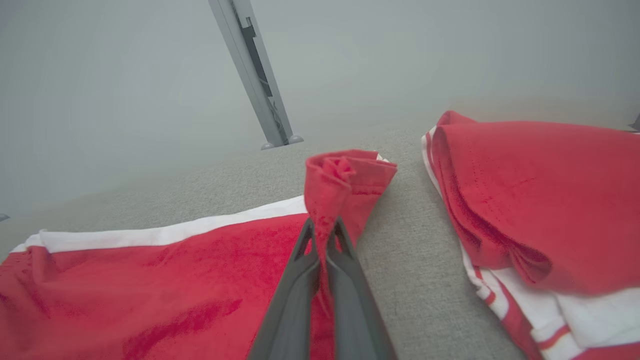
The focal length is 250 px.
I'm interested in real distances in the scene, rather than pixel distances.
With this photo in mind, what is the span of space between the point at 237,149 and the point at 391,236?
1.828 ft

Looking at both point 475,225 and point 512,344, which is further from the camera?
point 475,225

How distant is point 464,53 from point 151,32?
2.088ft

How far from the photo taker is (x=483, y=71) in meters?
0.53

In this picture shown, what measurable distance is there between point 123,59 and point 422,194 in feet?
2.13

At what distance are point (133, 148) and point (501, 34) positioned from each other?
2.910 feet

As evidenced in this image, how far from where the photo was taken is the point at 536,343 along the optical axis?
0.339 ft

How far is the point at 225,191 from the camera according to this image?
0.28 m

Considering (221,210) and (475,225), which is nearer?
(475,225)

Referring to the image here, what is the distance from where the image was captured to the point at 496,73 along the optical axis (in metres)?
0.53

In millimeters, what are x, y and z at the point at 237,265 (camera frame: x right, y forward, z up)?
(-60, 179, -47)

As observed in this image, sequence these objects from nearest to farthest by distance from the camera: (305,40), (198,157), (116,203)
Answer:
(116,203) → (305,40) → (198,157)

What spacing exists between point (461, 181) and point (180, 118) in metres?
0.63

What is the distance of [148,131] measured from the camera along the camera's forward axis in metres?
0.60

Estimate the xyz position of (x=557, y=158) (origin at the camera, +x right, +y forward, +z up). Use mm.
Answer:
(150, 150, 27)

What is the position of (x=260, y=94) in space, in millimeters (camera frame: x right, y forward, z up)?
(-135, 561, 243)

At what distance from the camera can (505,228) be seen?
0.13m

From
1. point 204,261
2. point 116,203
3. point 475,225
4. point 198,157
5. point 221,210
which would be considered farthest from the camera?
point 198,157

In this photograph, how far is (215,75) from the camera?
52.9 centimetres

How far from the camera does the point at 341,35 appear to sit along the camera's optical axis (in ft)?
1.60

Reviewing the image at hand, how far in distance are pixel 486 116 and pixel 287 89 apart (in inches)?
16.23

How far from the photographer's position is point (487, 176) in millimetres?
159

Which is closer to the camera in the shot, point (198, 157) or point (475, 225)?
point (475, 225)
